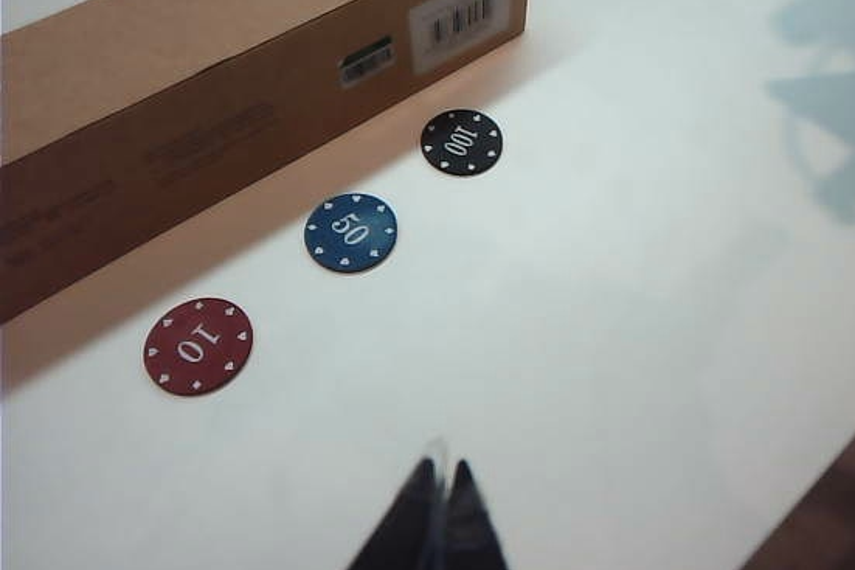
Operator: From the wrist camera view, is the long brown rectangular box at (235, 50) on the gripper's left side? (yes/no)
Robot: yes
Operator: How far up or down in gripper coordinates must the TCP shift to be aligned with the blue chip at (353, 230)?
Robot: Move 7.5 centimeters down.
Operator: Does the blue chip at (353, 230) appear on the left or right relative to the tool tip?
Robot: Left for the blue chip at (353, 230).
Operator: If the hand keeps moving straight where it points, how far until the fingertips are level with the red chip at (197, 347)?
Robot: Approx. 14.2 centimeters.
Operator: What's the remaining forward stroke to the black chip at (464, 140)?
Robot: 24.1 centimeters from the fingertips.
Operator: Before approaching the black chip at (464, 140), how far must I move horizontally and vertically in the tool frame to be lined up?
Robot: Move 1.4 centimeters left and 5.4 centimeters down.
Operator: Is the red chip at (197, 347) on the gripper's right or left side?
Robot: I'm going with left.
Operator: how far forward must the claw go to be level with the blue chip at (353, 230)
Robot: Approx. 19.2 centimeters.
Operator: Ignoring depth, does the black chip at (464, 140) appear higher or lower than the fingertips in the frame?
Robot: In the frame, the black chip at (464, 140) appears higher than the fingertips.
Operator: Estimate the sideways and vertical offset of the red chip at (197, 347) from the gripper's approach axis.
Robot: The gripper should go 11.0 centimeters left and 9.6 centimeters down.
